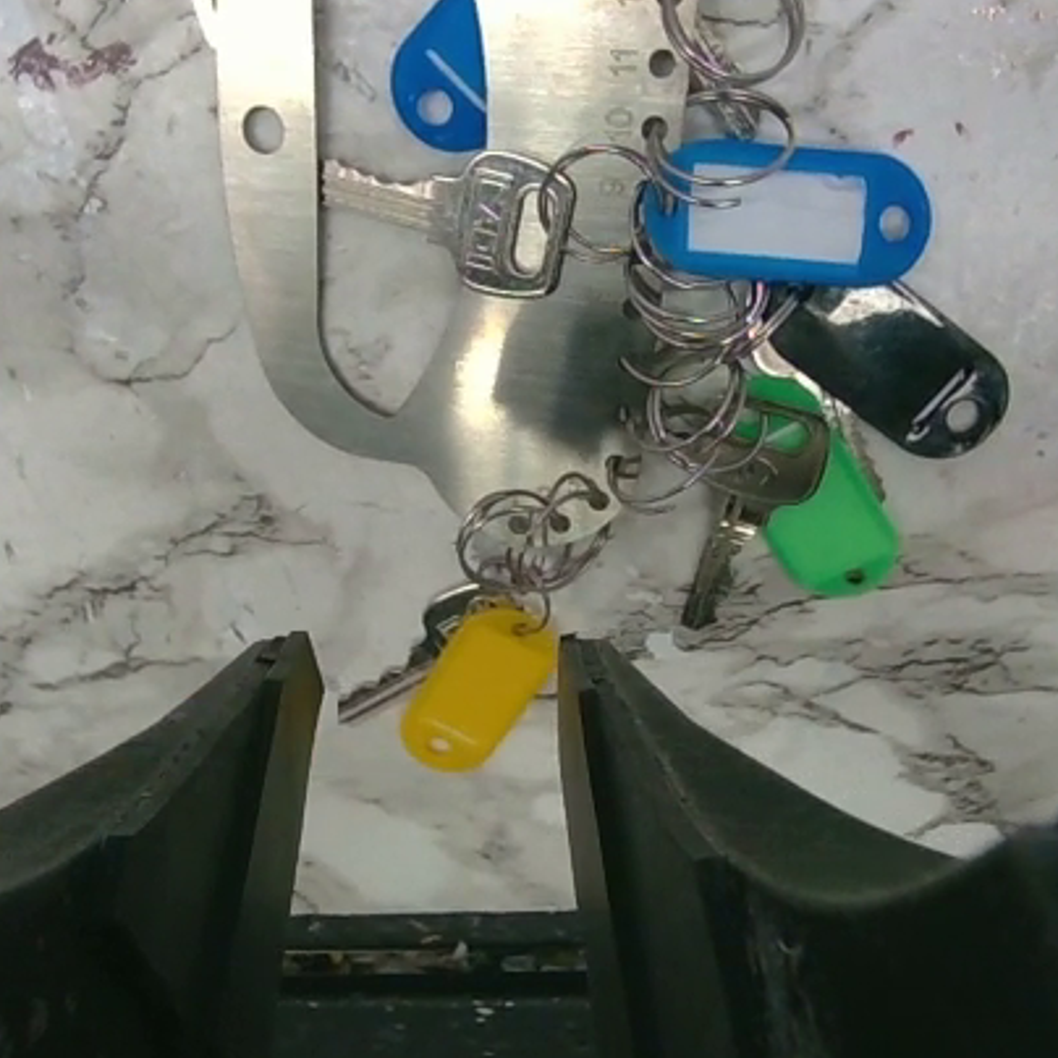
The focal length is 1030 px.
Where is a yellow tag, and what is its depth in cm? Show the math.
Location: (496, 663)
Endpoints: (437, 663), (519, 715)
Apparent span = √((519 - 437)² + (715 - 663)²) = 97 px
Real span ≈ 2.1 cm
Distance from the camera = focal length × real span / apparent span = 1030 × 2.1 / 97 = 22.3 cm
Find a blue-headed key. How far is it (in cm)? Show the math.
Location: (839, 218)
Endpoints: (645, 204), (929, 222)
Apparent span = √((929 - 645)² + (222 - 204)²) = 285 px
Real span ≈ 4.8 cm
Distance from the camera = focal length × real span / apparent span = 1030 × 4.8 / 285 = 17.3 cm
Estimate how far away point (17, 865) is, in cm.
7.1
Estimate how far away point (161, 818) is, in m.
0.086
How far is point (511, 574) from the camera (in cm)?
21.7
